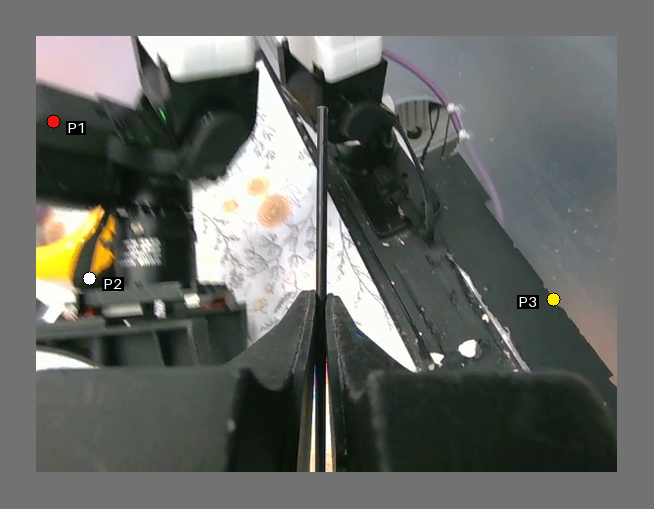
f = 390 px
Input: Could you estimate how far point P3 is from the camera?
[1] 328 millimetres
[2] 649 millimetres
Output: 1
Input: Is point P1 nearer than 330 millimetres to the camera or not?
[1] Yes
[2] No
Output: 1
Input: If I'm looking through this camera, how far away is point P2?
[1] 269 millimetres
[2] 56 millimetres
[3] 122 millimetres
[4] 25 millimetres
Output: 1
